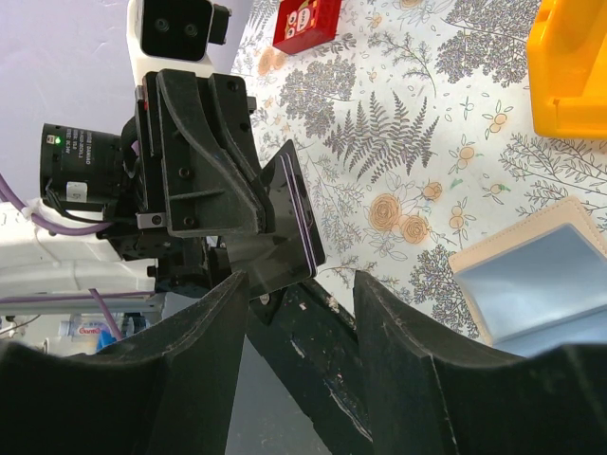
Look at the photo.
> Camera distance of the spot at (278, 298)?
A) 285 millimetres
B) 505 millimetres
B
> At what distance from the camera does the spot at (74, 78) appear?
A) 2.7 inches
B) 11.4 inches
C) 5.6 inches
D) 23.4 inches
D
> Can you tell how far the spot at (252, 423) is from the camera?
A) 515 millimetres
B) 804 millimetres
A
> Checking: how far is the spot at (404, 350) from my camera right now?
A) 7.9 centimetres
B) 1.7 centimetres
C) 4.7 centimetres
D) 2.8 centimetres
A
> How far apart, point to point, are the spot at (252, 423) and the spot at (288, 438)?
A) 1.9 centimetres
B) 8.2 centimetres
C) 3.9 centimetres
B
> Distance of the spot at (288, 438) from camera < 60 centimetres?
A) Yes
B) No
A
